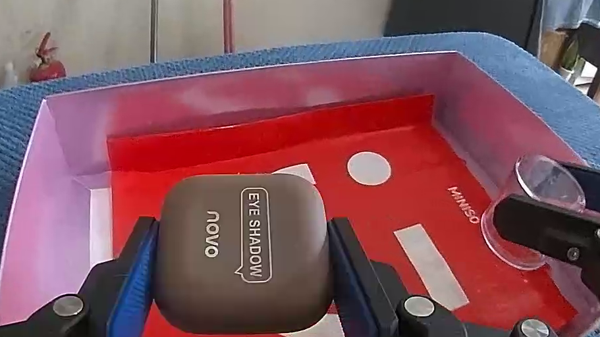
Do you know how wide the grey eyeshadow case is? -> 1.8 in
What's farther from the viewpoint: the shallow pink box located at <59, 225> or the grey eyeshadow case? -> the shallow pink box
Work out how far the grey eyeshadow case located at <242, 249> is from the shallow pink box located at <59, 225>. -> 6.5 in
